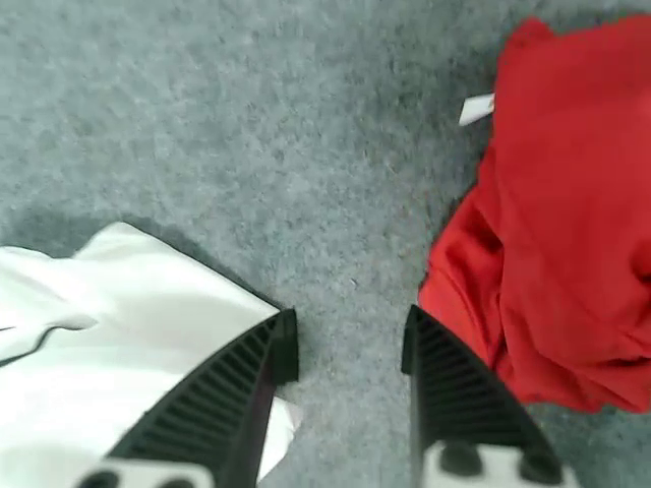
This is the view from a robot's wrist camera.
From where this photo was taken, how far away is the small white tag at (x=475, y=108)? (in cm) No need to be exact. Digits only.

23

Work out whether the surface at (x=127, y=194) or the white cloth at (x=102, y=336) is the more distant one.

surface at (x=127, y=194)

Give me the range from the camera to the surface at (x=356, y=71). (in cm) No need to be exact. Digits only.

24

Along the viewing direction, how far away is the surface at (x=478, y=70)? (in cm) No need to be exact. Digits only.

23

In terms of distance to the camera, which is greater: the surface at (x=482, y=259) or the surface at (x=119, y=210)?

surface at (x=119, y=210)

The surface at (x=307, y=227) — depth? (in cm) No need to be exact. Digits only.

25

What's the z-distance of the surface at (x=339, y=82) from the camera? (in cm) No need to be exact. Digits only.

24

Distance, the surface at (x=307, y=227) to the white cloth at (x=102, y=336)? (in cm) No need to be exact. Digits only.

12

